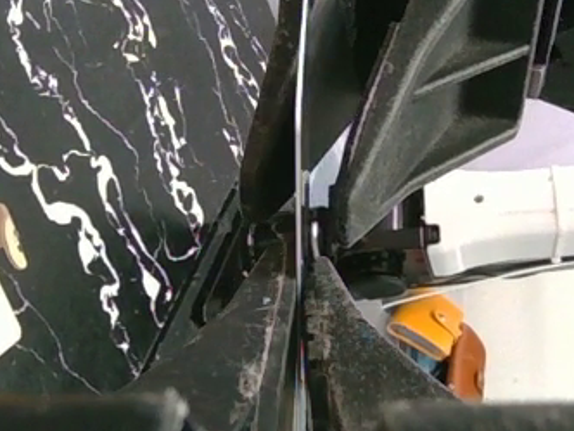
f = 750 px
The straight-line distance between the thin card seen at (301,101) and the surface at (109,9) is 0.343 m.
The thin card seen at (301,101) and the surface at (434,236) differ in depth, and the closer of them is the thin card seen at (301,101).
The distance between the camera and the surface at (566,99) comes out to 0.310 m.
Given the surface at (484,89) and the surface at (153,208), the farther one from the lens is the surface at (153,208).
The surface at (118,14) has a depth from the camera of 0.468 m.
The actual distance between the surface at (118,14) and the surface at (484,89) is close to 0.329 m.
